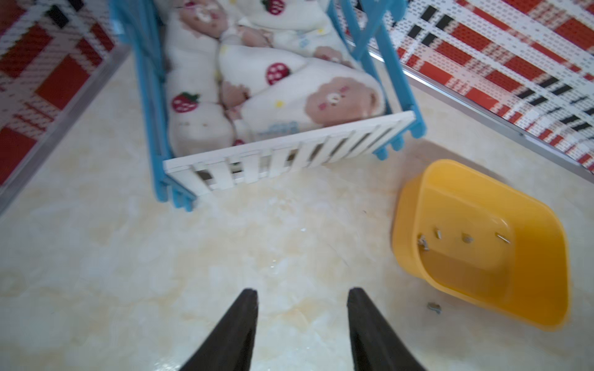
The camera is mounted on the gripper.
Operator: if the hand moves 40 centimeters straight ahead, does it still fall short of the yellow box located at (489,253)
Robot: No.
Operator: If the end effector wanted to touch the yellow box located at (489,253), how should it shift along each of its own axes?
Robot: Right 313 millimeters, down 163 millimeters and forward 195 millimeters.
